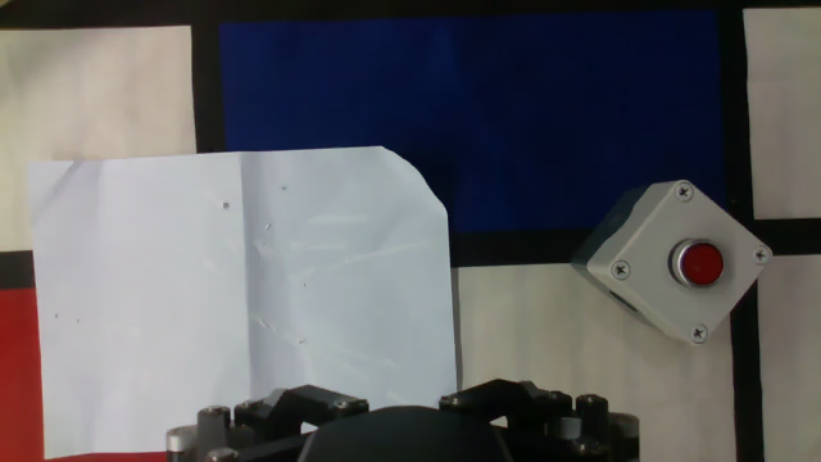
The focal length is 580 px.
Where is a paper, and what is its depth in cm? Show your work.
Location: (244, 268)
Endpoints: (39, 310), (449, 286)
Size in pixels = √((449 − 39)² + (310 − 286)²) = 411 px
True size ≈ 29.5 cm
Distance = focal length × true size / size in pixels = 580 × 29.5 / 411 = 41.6 cm
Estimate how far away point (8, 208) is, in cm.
41.7
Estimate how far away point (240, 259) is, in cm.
42.2
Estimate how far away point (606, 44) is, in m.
0.428
